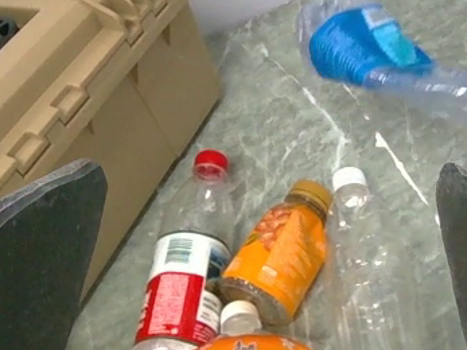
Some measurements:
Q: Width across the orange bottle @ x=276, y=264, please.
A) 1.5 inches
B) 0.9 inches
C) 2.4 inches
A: C) 2.4 inches
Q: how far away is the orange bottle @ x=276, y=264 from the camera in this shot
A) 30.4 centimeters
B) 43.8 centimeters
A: B) 43.8 centimeters
